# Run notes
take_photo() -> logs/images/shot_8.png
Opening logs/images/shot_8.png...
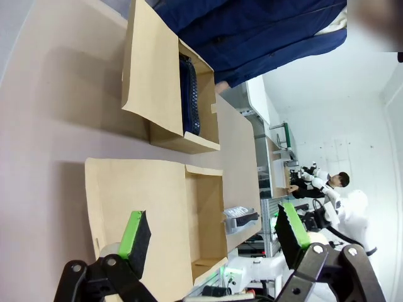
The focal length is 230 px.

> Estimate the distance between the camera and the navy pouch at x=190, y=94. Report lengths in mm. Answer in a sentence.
In camera coordinates, the navy pouch at x=190, y=94 has a depth of 481 mm.
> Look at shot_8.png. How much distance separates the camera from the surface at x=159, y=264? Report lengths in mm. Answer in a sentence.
The distance between the camera and the surface at x=159, y=264 comes out to 325 mm.
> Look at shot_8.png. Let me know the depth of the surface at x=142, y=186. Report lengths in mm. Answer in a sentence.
The distance between the camera and the surface at x=142, y=186 comes out to 335 mm.
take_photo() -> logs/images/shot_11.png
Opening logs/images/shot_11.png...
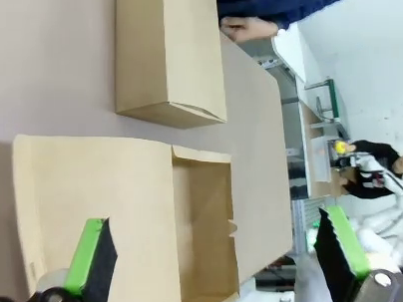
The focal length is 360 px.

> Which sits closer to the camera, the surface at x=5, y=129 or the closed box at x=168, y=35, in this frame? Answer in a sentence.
Between the surface at x=5, y=129 and the closed box at x=168, y=35, the one that comes first in depth is the surface at x=5, y=129.
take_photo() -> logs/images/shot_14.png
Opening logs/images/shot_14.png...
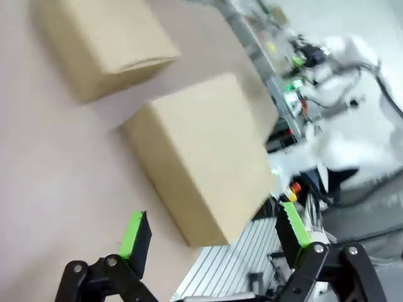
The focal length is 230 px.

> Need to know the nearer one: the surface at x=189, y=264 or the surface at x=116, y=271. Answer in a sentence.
Comparing how far the surface at x=189, y=264 and the surface at x=116, y=271 are from the camera, the nearer is the surface at x=116, y=271.
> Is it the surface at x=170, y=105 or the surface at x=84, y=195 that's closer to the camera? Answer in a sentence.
Between the surface at x=170, y=105 and the surface at x=84, y=195, the one that comes first in depth is the surface at x=84, y=195.
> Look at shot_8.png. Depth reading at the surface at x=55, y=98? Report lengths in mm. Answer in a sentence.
The depth of the surface at x=55, y=98 is 292 mm.
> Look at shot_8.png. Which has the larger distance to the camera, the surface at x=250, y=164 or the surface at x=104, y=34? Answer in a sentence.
Between the surface at x=250, y=164 and the surface at x=104, y=34, the one lying at greater depth is the surface at x=250, y=164.
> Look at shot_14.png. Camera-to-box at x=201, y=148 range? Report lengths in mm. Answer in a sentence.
Measured from the camera, the box at x=201, y=148 is 348 mm away.
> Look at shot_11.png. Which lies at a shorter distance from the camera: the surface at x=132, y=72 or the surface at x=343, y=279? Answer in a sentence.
Weighing the surface at x=132, y=72 against the surface at x=343, y=279 for camera distance, the nearer is the surface at x=343, y=279.
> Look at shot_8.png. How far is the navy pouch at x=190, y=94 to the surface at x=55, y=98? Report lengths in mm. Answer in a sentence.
The distance from the navy pouch at x=190, y=94 to the surface at x=55, y=98 is 278 mm.
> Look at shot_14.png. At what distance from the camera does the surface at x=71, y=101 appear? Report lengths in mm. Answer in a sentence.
The depth of the surface at x=71, y=101 is 293 mm.
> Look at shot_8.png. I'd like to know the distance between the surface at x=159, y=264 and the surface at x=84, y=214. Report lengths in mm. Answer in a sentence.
Between the surface at x=159, y=264 and the surface at x=84, y=214, the distance is 141 mm.
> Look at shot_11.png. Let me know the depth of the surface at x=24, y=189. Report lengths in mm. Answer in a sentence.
The surface at x=24, y=189 sits 276 mm from the camera.
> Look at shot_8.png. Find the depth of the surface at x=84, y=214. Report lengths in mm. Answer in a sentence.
The estimated depth of the surface at x=84, y=214 from the camera is 317 mm.
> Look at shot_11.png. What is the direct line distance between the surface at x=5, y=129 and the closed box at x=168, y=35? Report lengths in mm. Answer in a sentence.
The actual distance between the surface at x=5, y=129 and the closed box at x=168, y=35 is close to 232 mm.
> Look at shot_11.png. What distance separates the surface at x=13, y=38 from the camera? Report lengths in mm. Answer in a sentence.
The image puts the surface at x=13, y=38 at a depth of 336 mm.
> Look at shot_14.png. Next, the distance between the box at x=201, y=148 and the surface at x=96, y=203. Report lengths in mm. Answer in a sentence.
Taking depth into account, the box at x=201, y=148 and the surface at x=96, y=203 are 174 mm apart.
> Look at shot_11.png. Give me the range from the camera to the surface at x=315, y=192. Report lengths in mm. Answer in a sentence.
The depth of the surface at x=315, y=192 is 2049 mm.
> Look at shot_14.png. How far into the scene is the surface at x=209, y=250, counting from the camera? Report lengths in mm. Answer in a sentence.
The range from the camera to the surface at x=209, y=250 is 615 mm.
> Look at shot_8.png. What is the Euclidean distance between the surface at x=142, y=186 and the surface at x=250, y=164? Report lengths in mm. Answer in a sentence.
The distance of the surface at x=142, y=186 from the surface at x=250, y=164 is about 830 mm.
